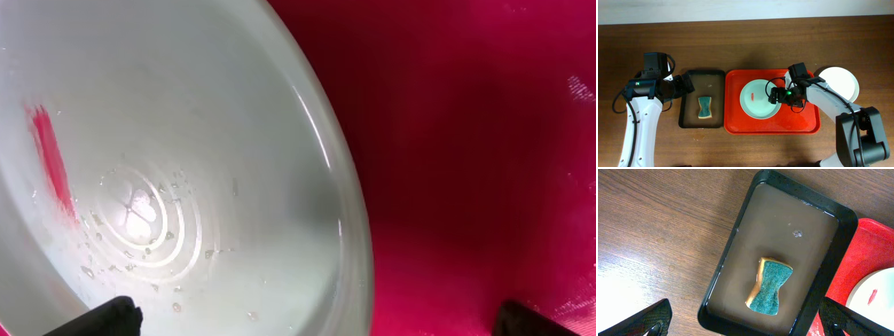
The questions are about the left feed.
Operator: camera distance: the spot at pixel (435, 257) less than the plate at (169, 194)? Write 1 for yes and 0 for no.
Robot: 1
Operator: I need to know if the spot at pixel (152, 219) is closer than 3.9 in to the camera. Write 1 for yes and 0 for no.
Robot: 0
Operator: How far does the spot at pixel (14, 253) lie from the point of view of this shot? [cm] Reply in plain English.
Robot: The range from the camera to the spot at pixel (14, 253) is 17.5 cm.
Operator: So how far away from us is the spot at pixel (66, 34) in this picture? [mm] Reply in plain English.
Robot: From where the picture was taken, the spot at pixel (66, 34) is about 131 mm away.
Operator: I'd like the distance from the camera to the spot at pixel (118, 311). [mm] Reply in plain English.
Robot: From the viewpoint of this photo, the spot at pixel (118, 311) is 87 mm away.
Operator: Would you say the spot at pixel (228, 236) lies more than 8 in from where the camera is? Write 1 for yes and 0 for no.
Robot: 0
